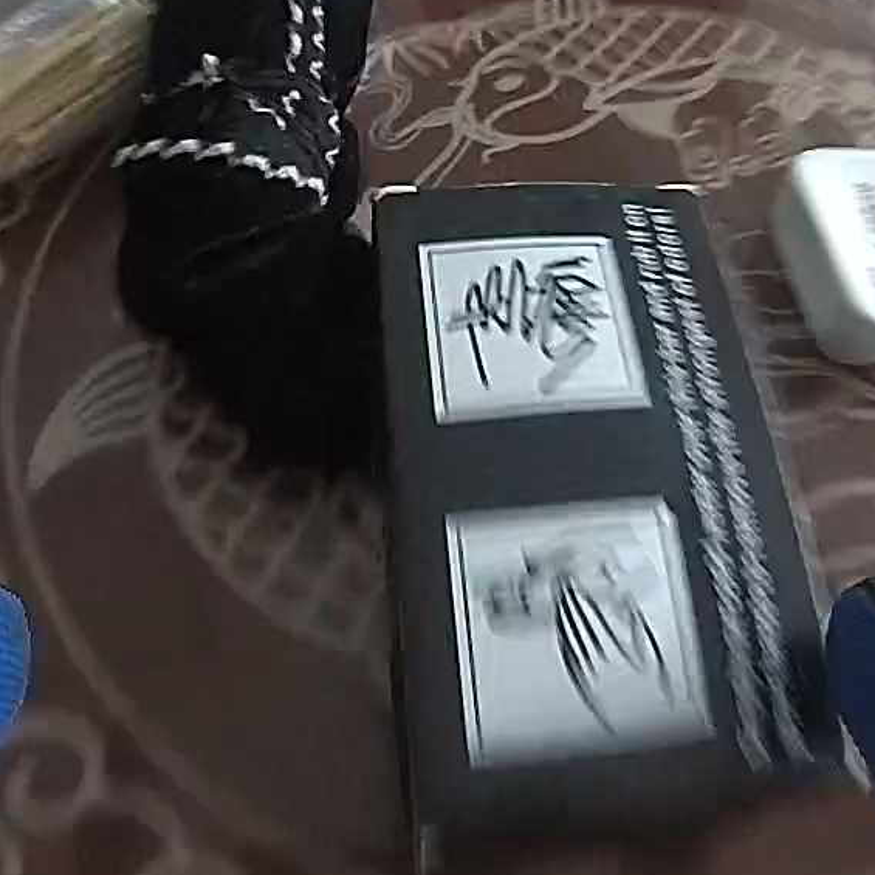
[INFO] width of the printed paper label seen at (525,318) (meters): 0.031
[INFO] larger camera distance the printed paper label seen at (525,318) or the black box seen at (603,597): printed paper label
